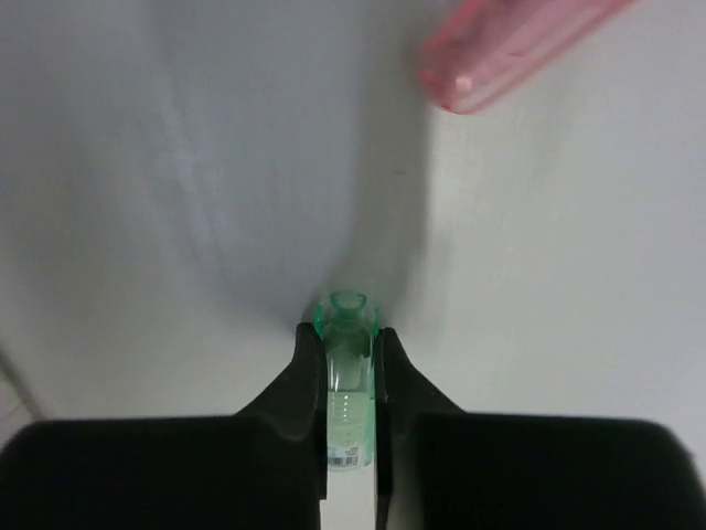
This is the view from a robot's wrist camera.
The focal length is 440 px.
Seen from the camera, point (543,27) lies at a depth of ten centimetres.
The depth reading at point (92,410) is sixteen centimetres.
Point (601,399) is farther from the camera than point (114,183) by six centimetres.
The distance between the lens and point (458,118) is eleven centimetres.
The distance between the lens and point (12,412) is sixteen centimetres.
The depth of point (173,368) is fifteen centimetres.
